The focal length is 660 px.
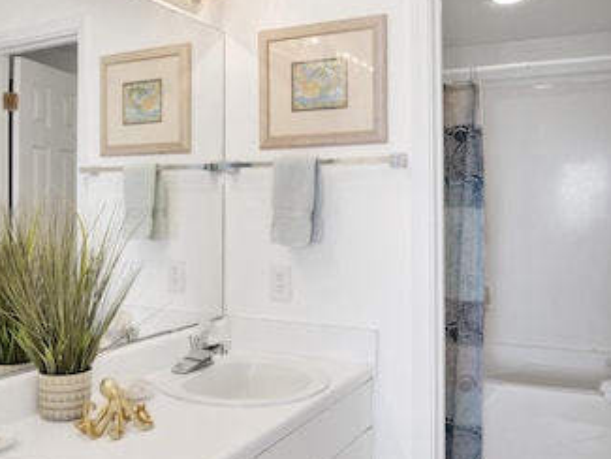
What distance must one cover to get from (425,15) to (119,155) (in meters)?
1.03

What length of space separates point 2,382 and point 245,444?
0.59 m

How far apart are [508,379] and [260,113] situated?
2246 mm

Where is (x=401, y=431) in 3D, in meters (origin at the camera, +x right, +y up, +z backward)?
(0.30, -0.63, -2.12)

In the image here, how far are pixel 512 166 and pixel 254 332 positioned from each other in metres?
2.32

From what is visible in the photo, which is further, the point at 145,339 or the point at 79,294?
the point at 145,339

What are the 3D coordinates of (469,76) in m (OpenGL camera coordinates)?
(0.85, 0.80, -3.41)

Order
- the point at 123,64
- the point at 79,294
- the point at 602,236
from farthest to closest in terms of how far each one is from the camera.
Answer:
the point at 602,236 → the point at 123,64 → the point at 79,294

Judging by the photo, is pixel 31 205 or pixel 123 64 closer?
pixel 31 205

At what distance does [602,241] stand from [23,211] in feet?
10.7

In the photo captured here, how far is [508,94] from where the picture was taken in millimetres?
3965

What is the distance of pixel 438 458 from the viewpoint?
6.97ft

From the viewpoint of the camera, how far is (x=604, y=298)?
3836mm

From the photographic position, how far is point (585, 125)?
3.82m

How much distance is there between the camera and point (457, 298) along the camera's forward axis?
3.35 m

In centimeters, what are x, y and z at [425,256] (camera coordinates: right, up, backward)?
(37, -8, -204)

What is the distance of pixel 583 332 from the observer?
389 centimetres

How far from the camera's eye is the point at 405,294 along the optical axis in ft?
6.85

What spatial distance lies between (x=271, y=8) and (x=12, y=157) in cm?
107

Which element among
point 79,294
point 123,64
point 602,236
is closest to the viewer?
point 79,294

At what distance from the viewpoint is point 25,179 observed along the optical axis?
1.63 m

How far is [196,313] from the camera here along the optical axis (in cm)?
228

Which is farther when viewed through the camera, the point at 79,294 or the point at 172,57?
the point at 172,57
